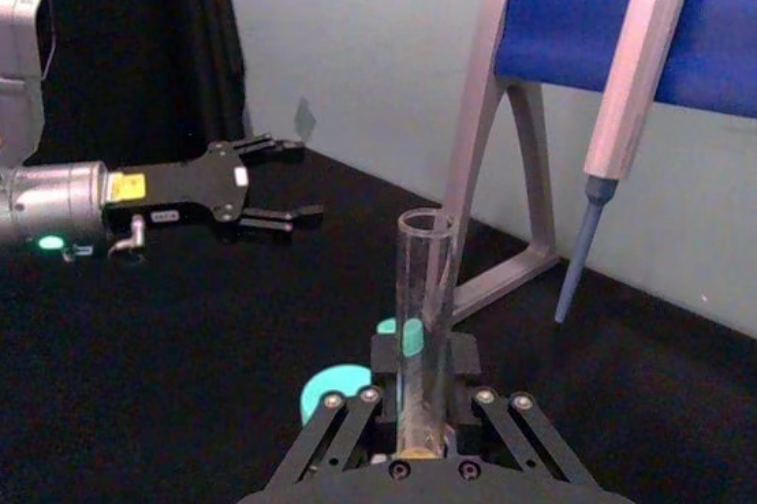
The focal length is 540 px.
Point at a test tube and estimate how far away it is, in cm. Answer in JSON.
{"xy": [427, 264], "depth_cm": 13.1}
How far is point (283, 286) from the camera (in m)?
0.509
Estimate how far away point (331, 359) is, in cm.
41.2
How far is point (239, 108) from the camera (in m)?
1.021
